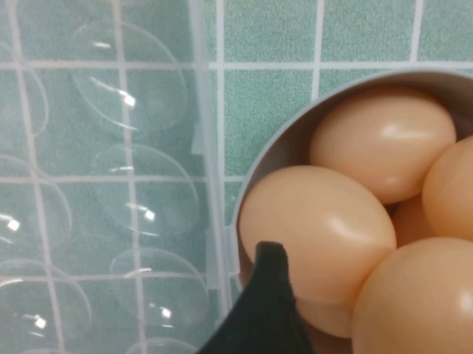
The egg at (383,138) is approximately 3.9 cm in width.
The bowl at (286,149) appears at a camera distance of 18.0 cm.
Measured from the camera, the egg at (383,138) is 15.2 cm away.
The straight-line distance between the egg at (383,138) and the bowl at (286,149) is 4.1 cm.
